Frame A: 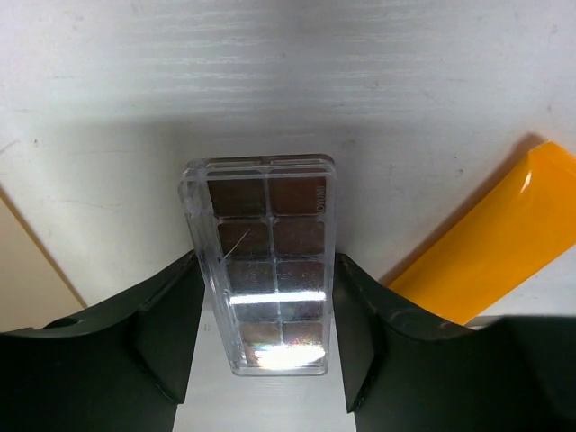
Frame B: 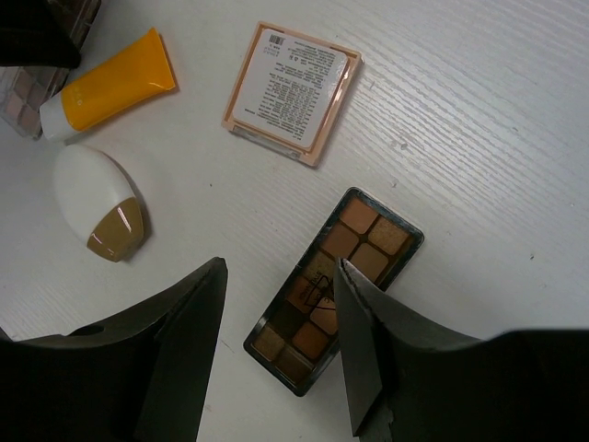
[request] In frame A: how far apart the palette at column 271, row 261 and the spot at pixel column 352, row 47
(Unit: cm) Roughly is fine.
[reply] About 8 centimetres.
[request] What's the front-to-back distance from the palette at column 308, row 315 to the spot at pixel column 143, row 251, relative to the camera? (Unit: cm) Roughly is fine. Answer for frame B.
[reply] About 5 centimetres.
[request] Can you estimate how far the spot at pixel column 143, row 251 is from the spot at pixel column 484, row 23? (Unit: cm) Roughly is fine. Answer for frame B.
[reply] About 27 centimetres.
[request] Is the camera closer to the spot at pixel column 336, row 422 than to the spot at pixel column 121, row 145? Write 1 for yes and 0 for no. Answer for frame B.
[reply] 1
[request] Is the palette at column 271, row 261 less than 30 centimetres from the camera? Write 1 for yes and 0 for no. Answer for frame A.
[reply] 1
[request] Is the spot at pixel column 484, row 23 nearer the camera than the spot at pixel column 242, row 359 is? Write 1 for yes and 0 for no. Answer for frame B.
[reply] 1
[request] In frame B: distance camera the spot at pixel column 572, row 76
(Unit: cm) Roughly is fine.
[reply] About 18 centimetres.
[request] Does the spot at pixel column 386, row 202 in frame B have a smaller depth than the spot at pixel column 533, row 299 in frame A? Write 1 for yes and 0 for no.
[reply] 0
